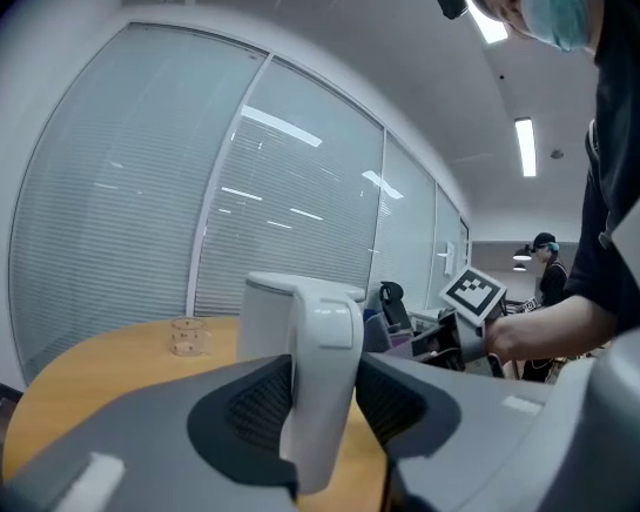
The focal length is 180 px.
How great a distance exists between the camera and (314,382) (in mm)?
91

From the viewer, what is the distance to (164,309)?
24.01 inches

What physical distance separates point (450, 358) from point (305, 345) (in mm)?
203

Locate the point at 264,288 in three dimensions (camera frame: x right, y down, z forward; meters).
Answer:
(-0.047, 0.027, 0.145)

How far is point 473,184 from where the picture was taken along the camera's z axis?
107.58 inches

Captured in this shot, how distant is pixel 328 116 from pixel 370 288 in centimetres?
127.4

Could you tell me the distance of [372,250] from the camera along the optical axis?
1296 millimetres

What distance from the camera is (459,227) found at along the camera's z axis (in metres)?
2.52

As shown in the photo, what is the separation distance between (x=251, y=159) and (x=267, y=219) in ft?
1.05

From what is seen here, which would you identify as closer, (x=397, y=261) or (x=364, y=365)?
(x=364, y=365)

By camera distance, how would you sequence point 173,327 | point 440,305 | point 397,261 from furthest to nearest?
point 440,305 > point 397,261 > point 173,327

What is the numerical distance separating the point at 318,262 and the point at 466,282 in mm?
874

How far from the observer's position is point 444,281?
216.1 cm

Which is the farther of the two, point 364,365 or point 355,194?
point 355,194

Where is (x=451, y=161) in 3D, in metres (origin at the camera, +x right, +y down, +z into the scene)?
(2.142, -1.613, 2.344)

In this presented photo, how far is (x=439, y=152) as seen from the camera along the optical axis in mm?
2106

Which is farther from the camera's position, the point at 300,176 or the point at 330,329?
the point at 300,176

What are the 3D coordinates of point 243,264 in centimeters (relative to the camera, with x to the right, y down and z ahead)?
(-36.5, 3.9, 81.3)

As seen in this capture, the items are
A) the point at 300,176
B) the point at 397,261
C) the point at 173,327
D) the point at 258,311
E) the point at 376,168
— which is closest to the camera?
the point at 258,311

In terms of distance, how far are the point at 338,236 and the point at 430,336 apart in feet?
3.15

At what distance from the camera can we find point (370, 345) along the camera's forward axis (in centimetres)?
23.0

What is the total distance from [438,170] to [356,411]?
9.140 ft

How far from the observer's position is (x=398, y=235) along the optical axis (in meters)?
1.48
